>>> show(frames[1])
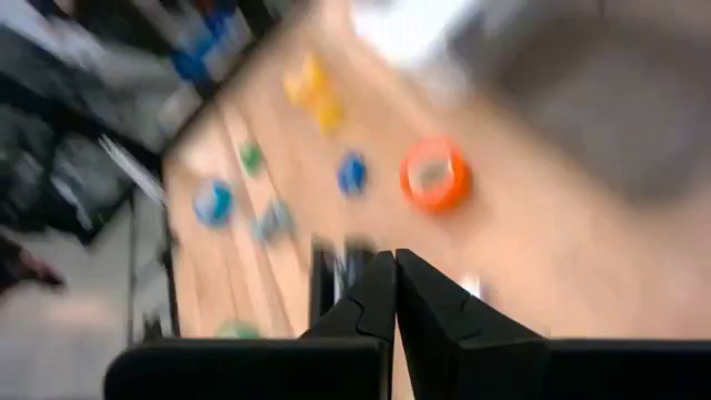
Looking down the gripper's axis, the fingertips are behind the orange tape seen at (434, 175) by 229 millimetres.
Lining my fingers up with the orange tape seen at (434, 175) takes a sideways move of 62 millimetres right.
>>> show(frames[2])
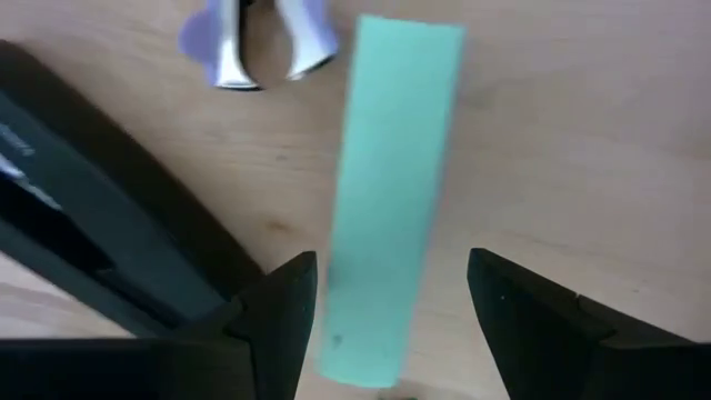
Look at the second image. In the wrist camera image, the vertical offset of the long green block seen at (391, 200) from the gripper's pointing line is 20 millimetres up.
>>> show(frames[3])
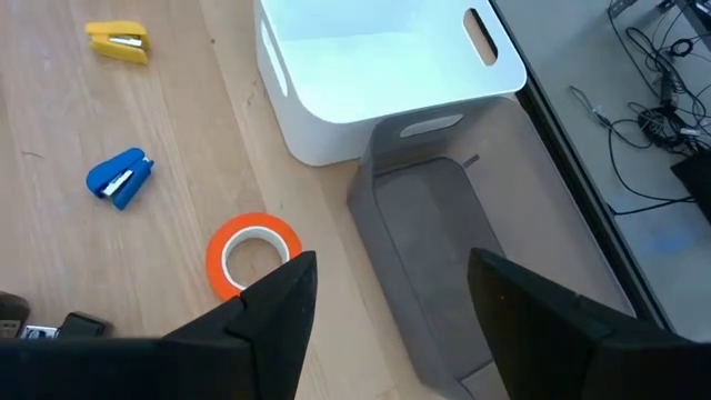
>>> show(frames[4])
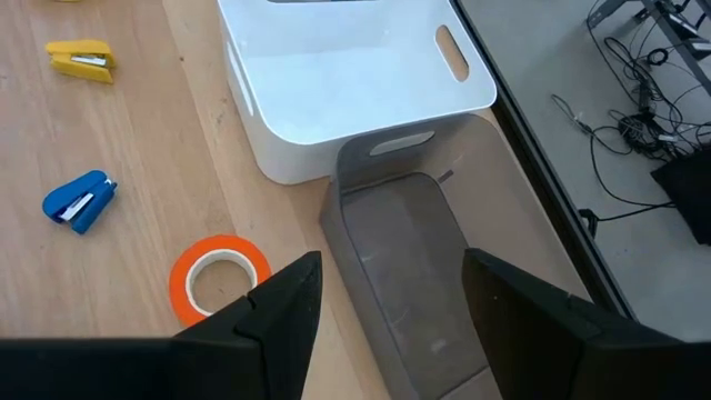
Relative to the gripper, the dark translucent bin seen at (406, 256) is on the right.
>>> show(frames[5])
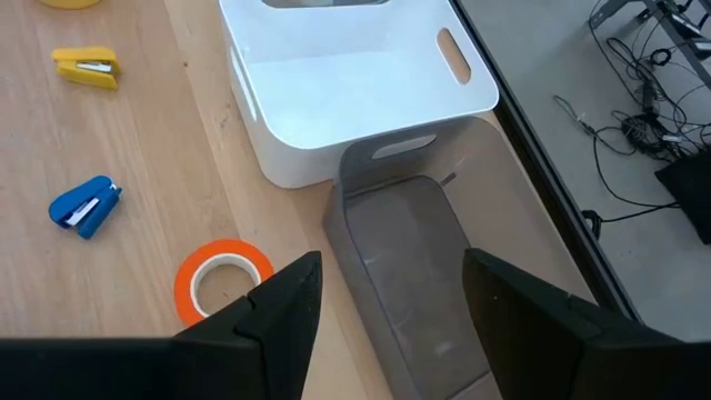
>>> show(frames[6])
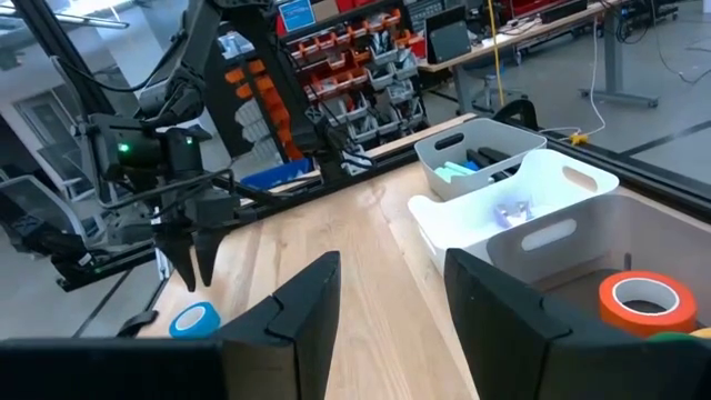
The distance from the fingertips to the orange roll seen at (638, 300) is 310 millimetres.
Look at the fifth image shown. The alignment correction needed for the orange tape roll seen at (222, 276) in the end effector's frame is 104 millimetres left and 80 millimetres down.
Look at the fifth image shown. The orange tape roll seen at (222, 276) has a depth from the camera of 250 millimetres.
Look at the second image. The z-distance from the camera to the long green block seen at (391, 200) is 104 millimetres.
